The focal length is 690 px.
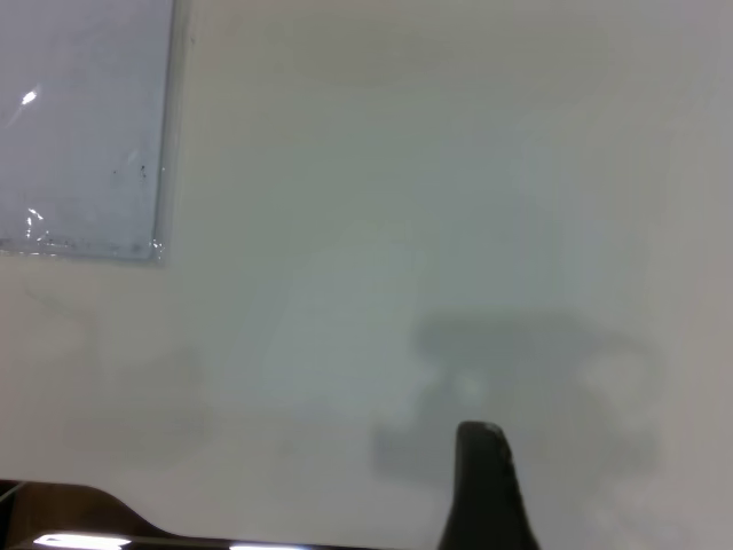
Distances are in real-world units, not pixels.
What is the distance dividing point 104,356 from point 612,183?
0.32 meters

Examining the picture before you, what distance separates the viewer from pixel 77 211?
0.42 metres

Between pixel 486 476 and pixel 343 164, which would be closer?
pixel 486 476

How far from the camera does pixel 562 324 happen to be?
0.41m

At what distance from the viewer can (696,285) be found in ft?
1.36

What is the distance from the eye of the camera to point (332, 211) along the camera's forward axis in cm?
42.1

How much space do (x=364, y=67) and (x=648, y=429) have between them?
0.27 meters

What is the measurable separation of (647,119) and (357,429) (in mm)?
254

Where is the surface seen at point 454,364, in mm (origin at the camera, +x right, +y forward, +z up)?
(55, 412, -50)

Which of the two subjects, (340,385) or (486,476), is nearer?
(486,476)

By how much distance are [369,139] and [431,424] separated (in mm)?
175

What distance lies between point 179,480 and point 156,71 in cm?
24.6

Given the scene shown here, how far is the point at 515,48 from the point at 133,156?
0.24 meters

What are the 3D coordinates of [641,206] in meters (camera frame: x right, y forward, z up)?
(0.168, 0.418, 0.044)

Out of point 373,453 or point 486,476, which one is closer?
point 486,476

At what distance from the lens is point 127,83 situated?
16.87 inches

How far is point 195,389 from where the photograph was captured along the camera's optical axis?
41.3cm

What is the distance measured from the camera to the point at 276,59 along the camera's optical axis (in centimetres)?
42.9

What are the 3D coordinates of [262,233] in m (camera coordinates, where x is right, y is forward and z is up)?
(-0.059, 0.420, 0.029)

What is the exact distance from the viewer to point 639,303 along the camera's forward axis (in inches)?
16.27

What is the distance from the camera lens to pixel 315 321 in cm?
41.5
